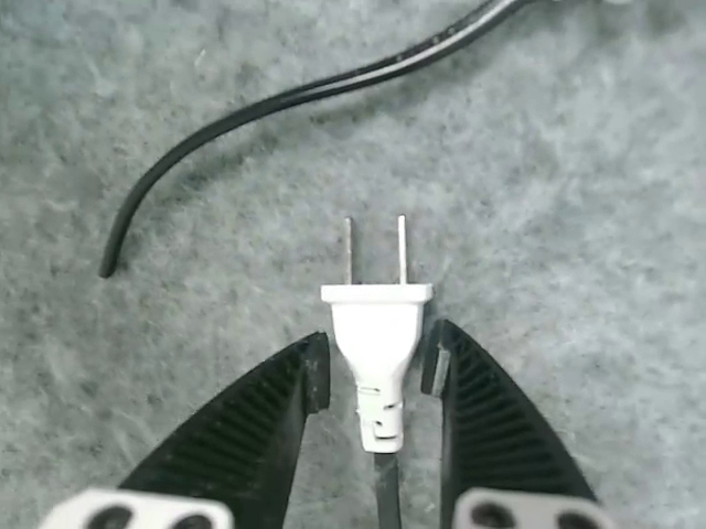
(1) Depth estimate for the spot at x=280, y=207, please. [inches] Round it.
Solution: Looking through the camera, the spot at x=280, y=207 is about 5in away.
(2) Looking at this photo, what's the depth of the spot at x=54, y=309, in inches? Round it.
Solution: The spot at x=54, y=309 sits 6in from the camera.
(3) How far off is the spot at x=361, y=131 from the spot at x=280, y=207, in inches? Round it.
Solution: A string stretched from the spot at x=280, y=207 to the spot at x=361, y=131 would measure 1in.
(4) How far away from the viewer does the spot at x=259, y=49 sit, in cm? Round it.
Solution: In camera coordinates, the spot at x=259, y=49 has a depth of 11cm.
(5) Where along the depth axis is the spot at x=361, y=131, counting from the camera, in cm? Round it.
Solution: The camera is separated from the spot at x=361, y=131 by 11cm.
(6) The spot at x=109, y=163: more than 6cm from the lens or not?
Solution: yep
